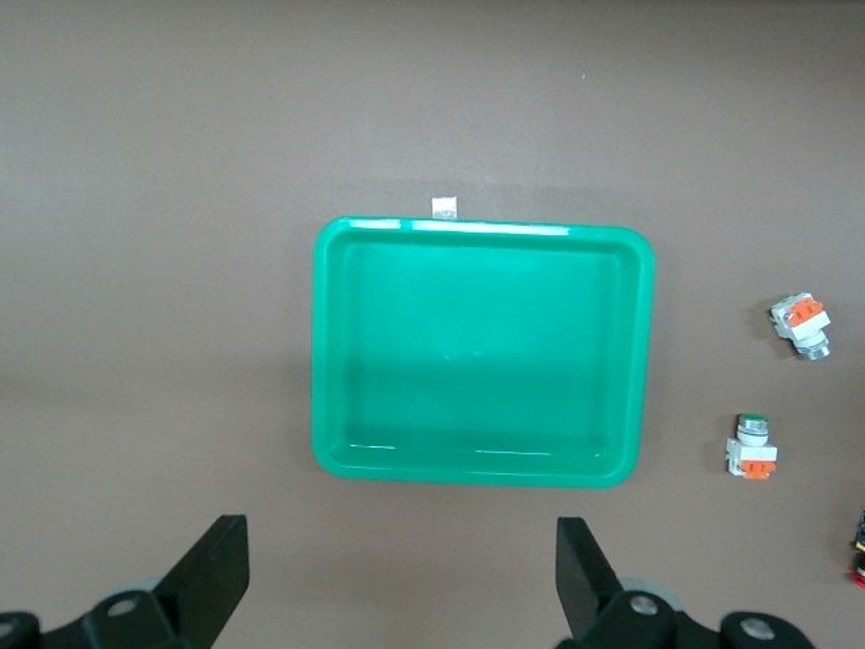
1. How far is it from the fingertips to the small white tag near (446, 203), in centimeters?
Around 41.1 cm.
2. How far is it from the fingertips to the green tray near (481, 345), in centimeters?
Around 38.8 cm.
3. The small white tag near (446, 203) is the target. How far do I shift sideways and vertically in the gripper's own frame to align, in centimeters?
2.0 cm right, then 15.8 cm up.
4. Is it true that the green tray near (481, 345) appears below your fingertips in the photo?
No.
